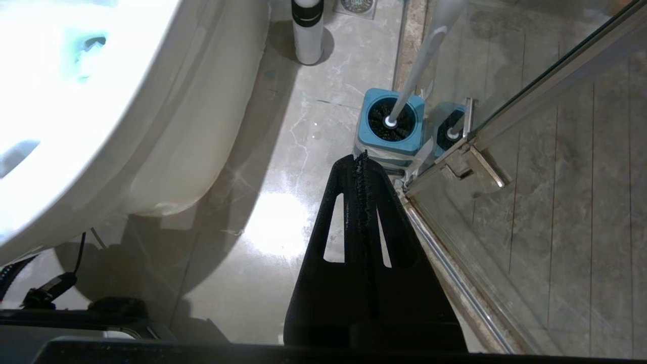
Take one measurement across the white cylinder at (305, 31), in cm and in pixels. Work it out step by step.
Real size: about 5.8 cm
Edge pixels: (293, 32), (323, 31)
Size in the image = sqrt((323 - 293)^2 + (32 - 31)^2) = 30 px
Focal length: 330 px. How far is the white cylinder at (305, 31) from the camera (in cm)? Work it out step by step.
Distance from the camera = focal length * real size / size in the image = 330 * 5.8 / 30 = 63.8 cm
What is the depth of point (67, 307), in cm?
59.9
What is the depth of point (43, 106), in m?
0.438
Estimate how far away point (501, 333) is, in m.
0.569
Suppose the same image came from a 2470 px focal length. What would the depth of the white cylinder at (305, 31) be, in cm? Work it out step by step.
Distance from the camera = focal length * real size / size in the image = 2470 * 5.8 / 30 = 477.5 cm
